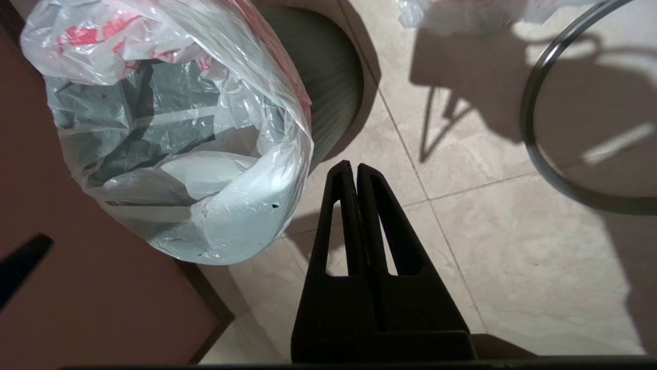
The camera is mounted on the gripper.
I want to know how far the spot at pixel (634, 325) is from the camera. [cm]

around 47.1 centimetres

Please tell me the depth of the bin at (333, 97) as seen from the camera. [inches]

around 14.5 inches

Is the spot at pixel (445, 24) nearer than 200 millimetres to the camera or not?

no

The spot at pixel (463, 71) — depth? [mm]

around 407 millimetres

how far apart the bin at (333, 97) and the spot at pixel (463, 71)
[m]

around 0.171 metres

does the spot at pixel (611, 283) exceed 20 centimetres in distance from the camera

yes

